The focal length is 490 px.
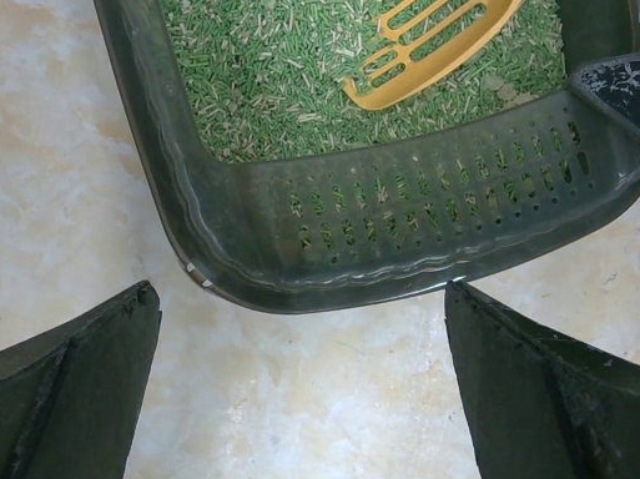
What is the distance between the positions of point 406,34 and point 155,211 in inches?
6.76

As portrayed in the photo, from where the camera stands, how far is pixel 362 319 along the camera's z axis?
11.77 inches

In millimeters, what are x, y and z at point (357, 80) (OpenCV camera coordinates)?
(20, -86, 263)

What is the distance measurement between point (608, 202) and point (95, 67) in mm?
281

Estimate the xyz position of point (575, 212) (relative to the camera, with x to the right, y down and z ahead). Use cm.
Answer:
(12.2, -1.3, 23.6)

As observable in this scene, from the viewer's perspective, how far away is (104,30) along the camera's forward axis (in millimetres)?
206

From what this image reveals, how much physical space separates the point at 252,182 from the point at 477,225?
0.345 ft

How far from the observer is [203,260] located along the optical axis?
0.210 metres

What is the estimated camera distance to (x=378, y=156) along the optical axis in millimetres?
225

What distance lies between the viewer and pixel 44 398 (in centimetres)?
8.2

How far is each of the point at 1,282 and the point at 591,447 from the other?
0.293m

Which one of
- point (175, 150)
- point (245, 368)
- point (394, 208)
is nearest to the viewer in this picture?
point (175, 150)

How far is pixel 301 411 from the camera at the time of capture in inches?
11.65

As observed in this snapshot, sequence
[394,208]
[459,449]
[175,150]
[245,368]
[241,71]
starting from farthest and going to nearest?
[459,449], [245,368], [241,71], [394,208], [175,150]

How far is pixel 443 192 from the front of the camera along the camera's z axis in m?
0.227

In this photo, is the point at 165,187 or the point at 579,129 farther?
the point at 579,129

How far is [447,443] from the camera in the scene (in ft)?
1.019

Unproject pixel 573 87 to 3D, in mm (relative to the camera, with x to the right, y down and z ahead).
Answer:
(120, -72, 234)

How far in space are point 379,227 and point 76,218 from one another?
17.3 cm

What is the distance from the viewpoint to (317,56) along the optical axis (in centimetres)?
25.9

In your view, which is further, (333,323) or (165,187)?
(333,323)

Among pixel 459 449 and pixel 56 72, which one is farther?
pixel 459 449
